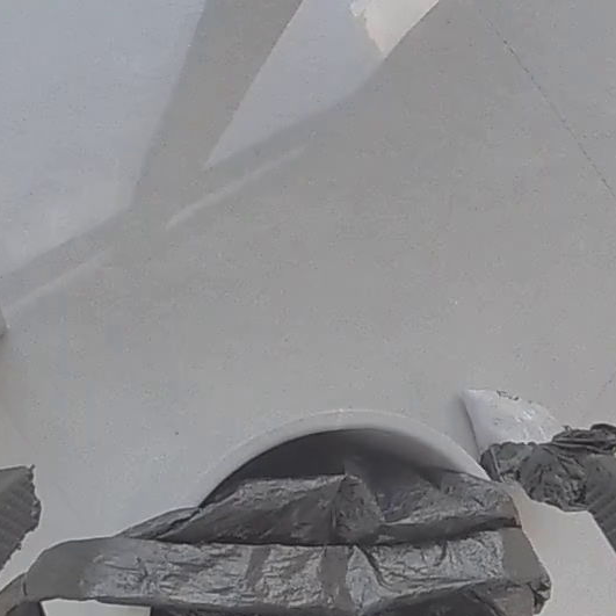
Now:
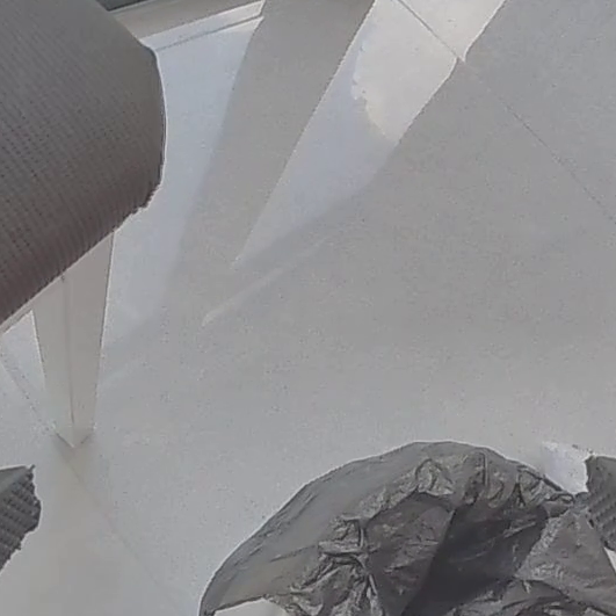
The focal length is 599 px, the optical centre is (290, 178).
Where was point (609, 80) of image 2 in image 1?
[607, 15]
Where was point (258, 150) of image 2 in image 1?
[217, 47]
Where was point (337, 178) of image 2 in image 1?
[299, 84]
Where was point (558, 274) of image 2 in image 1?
[524, 209]
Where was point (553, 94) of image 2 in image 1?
[546, 22]
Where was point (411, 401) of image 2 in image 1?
[350, 327]
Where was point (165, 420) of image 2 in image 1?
[87, 324]
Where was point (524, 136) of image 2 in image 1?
[509, 61]
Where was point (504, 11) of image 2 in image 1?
out of view
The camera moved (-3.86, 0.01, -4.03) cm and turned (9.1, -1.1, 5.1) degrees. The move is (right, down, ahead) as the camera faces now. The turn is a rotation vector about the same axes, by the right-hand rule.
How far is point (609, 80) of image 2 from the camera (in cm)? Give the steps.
In image 1: (607, 15)
Lens distortion: too large to triangulate
Estimated depth: about 113.3 cm
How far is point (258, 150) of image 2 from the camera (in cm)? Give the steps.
In image 1: (217, 47)
Lens distortion: small
With the camera's turn undone = (217, 47) rotated by (-9.1, 1.1, -5.1) degrees = (223, 150)
Disparity in x = 223 - 258 = -35 px
Pixels from centre = 223 - 290 = -67 px
Depth = (focal length * move right - pixels from centre * move ahead) / disparity = (599 * (-3.86) - (-67) * (-4.03)) / (-35) = (-2312.14 - 270.01) / (-35) = -2582.15 / (-35) = 73.8 cm
